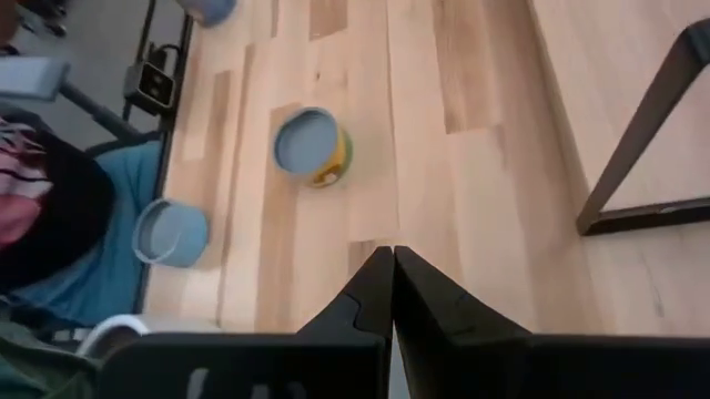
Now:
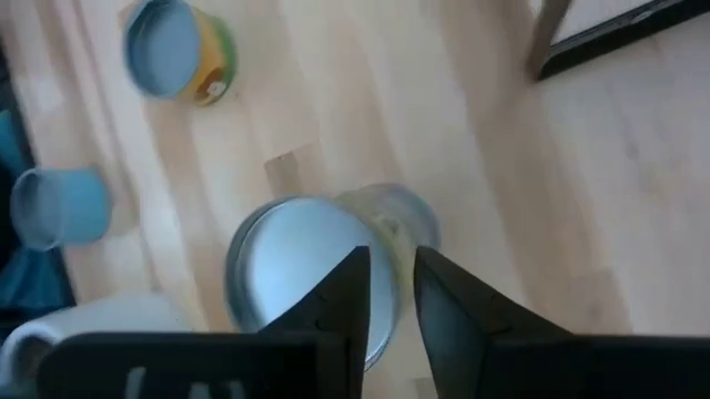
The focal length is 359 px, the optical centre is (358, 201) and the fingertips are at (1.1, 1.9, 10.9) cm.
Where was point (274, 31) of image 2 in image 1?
[385, 151]
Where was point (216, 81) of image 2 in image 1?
[333, 173]
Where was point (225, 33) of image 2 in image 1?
[349, 143]
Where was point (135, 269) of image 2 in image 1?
[206, 301]
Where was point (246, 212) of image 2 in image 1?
[321, 278]
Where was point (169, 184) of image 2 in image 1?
[262, 239]
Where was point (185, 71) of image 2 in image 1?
[314, 162]
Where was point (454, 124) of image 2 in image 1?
[512, 250]
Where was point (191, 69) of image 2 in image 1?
[319, 161]
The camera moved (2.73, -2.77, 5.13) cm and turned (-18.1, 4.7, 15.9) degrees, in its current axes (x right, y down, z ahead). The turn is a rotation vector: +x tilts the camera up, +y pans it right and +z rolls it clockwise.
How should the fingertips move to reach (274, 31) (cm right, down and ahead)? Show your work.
Same point in image 1: (385, 151)
Lens distortion: small
Corrected for the turn = (385, 151) rotated by (18.1, -4.7, -15.9) degrees = (324, 25)
Disparity in x = 324 - 274 = 50 px
Pixels from centre = 324 - 358 = -34 px
Depth = (focal length * move right - pixels from centre * move ahead) / disparity = (359 * 2.73 - (-34) * 5.13) / 50 = (980.07 - (-174.42)) / 50 = 1154.49 / 50 = 23.1 cm
Right of the camera = (x - centre x) * depth / focal length = (274 - 358) * 23.1 / 359 = -5.4 cm
Down from the camera = (y - centre y) * depth / focal length = (31 - 201) * 23.1 / 359 = -10.9 cm
Offset = (right, down, depth) - fingertips = (-5.4, -10.9, 23.1) - (1.1, 1.9, 10.9) = (-6.5, -12.8, 12.2) cm
Would the fingertips close on that exact spot? no
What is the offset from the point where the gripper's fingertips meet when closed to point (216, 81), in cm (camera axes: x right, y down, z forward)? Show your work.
Same point in image 1: (333, 173)
Lens distortion: small
Corrected for the turn = (333, 173) rotated by (18.1, -4.7, -15.9) degrees = (276, 66)
Disparity in x = 276 - 216 = 60 px
Pixels from centre = 276 - 358 = -82 px
Depth = (focal length * move right - pixels from centre * move ahead) / disparity = (359 * 2.73 - (-82) * 5.13) / 60 = (980.07 - (-420.66)) / 60 = 1400.73 / 60 = 23.3 cm
Right of the camera = (x - centre x) * depth / focal length = (216 - 358) * 23.3 / 359 = -9.2 cm
Down from the camera = (y - centre y) * depth / focal length = (81 - 201) * 23.3 / 359 = -7.8 cm
Offset = (right, down, depth) - fingertips = (-9.2, -7.8, 23.3) - (1.1, 1.9, 10.9) = (-10.3, -9.7, 12.4) cm
Would the fingertips close on that exact spot? no
